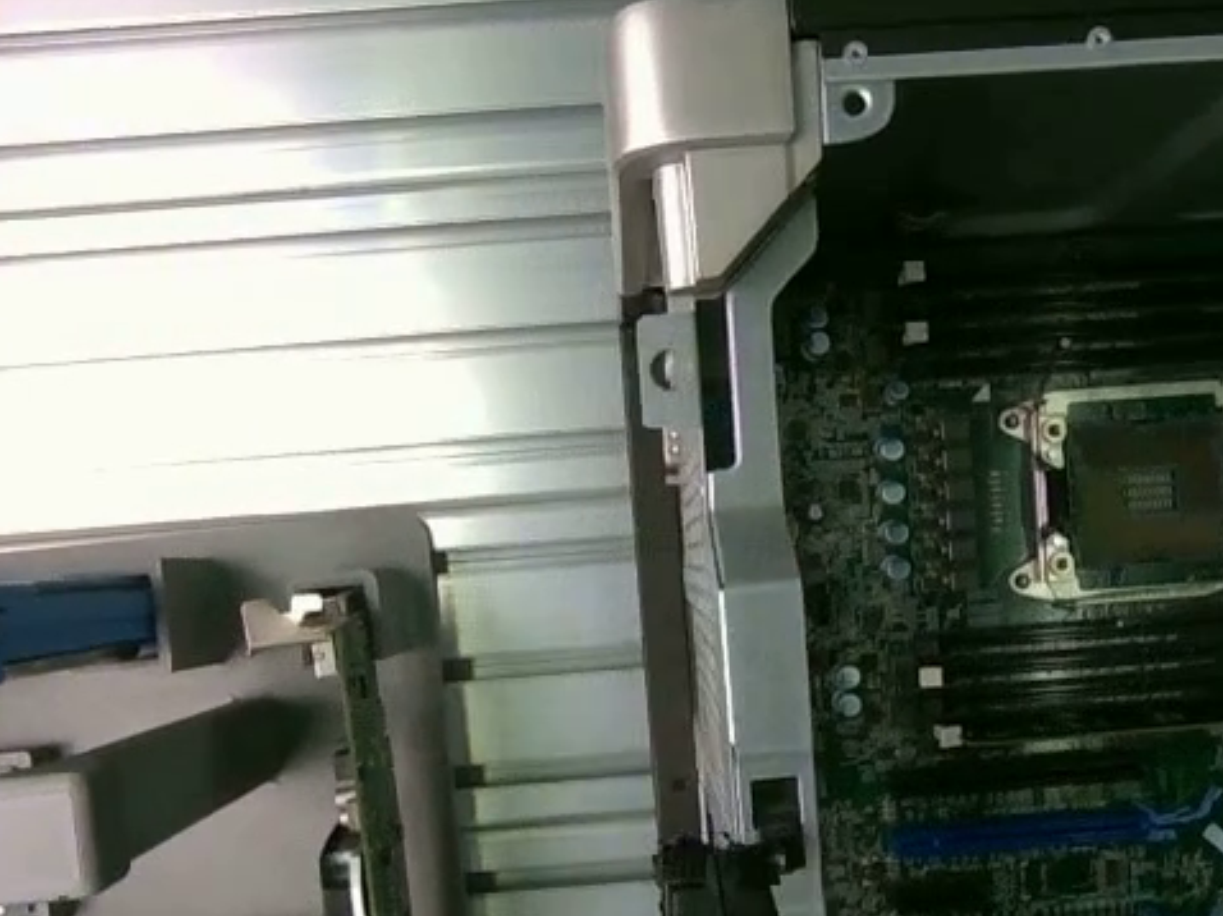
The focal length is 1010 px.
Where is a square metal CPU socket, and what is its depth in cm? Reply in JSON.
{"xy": [1150, 484], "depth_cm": 35.3}
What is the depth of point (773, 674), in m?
0.203
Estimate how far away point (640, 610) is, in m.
0.356
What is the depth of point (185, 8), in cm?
35.9
